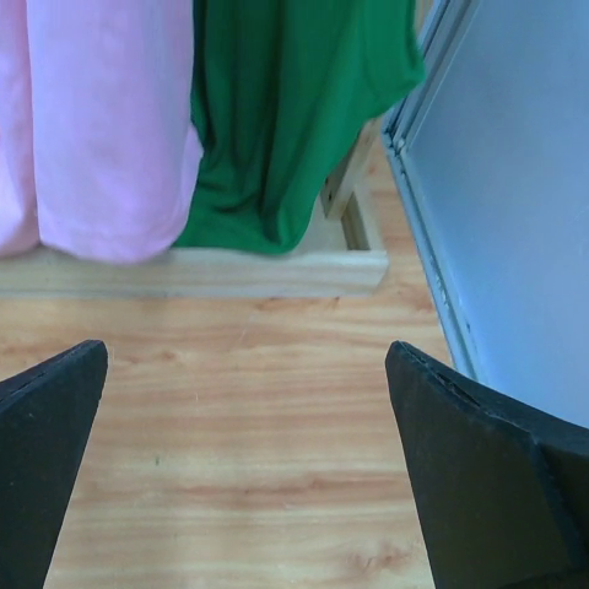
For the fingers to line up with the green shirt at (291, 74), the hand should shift 1.0 inches to the right.
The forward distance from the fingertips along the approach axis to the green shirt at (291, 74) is 9.5 inches.
